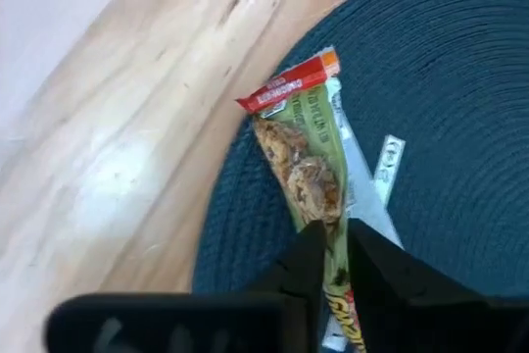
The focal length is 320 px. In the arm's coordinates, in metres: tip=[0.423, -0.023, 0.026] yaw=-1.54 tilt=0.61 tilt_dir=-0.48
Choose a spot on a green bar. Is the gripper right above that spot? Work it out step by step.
Green bar: pixel (305, 169)
Going straight down, the gripper lands at: (312, 235)
Offset right in the picture ≈ -0.009 m
Offset up in the picture ≈ 0.023 m
Picture right, in the arm's axes = (cos(yaw), sin(yaw)) = (cos(-1.54), sin(-1.54)) = (0.031, -1.000)
Picture up, in the arm's axes = (-sin(yaw), cos(yaw)) = (1.000, 0.031)
Move = offset right × picture right + offset up × picture up = -0.009 × (0.031, -1.000) + 0.023 × (1.000, 0.031) = (0.023, 0.010) m
New position = tip + move = (0.423, -0.023) + (0.023, 0.010) = (0.446, -0.013) m
Distance to move = √(0.023² + 0.010²) = 0.025 m
Lined up (within 0.02 m)? 0.025 ≥ 0.02, so no
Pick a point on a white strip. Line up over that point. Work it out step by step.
White strip: pixel (388, 162)
Going straight down, the gripper lands at: (312, 235)
Offset right in the picture ≈ 0.036 m
Offset up in the picture ≈ 0.033 m
Picture right, in the arm's axes = (cos(yaw), sin(yaw)) = (cos(-1.54), sin(-1.54)) = (0.031, -1.000)
Picture up, in the arm's axes = (-sin(yaw), cos(yaw)) = (1.000, 0.031)
Move = offset right × picture right + offset up × picture up = 0.036 × (0.031, -1.000) + 0.033 × (1.000, 0.031) = (0.034, -0.035) m
New position = tip + move = (0.423, -0.023) + (0.034, -0.035) = (0.457, -0.058) m
Distance to move = √(0.034² + (-0.035)²) = 0.049 m
Lined up before the move (within 0.02 m)? 0.049 ≥ 0.02, so no
